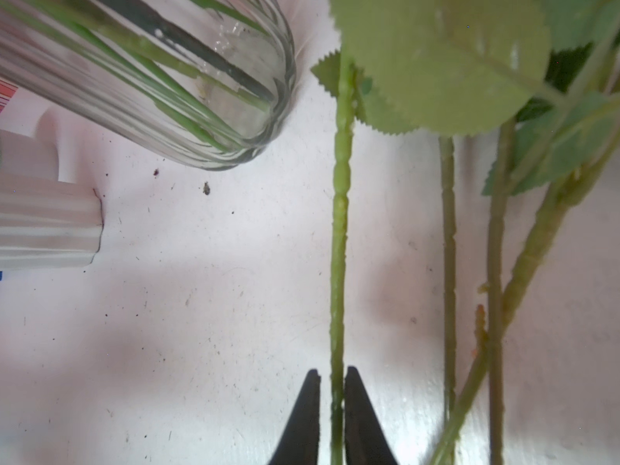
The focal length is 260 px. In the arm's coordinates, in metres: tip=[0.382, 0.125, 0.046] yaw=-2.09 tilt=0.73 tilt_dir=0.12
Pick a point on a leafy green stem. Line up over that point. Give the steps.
Leafy green stem: at (449, 292)
Where the gripper would land: (369, 353)
Gap right in the picture ≈ 0.036 m
Gap up in the picture ≈ 0.029 m
Picture right, in the arm's axes = (cos(yaw), sin(yaw)) = (cos(-2.09), sin(-2.09)) = (-0.496, -0.868)
Picture up, in the arm's axes = (-sin(yaw), cos(yaw)) = (0.868, -0.496)
Move = gap right · picture right + gap up · picture up = 0.036 · (-0.496, -0.868) + 0.029 · (0.868, -0.496) = (0.007, -0.046) m
New position = tip + move = (0.382, 0.125) + (0.007, -0.046) = (0.389, 0.079) m
Distance to move = √(0.007² + (-0.046)²) = 0.047 m
Lined up to begin with (within 0.02 m)? 0.047 ≥ 0.02, so no
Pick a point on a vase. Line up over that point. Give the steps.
Vase: at (176, 72)
Where the gripper would land: (369, 353)
Gap right in the picture ≈ -0.060 m
Gap up in the picture ≈ 0.113 m
Picture right, in the arm's axes = (cos(yaw), sin(yaw)) = (cos(-2.09), sin(-2.09)) = (-0.496, -0.868)
Picture up, in the arm's axes = (-sin(yaw), cos(yaw)) = (0.868, -0.496)
Move = gap right · picture right + gap up · picture up = -0.060 · (-0.496, -0.868) + 0.113 · (0.868, -0.496) = (0.128, -0.004) m
New position = tip + move = (0.382, 0.125) + (0.128, -0.004) = (0.510, 0.121) m
Distance to move = √(0.128² + (-0.004)²) = 0.128 m
Lined up to begin with (within 0.02 m)? 0.128 ≥ 0.02, so no
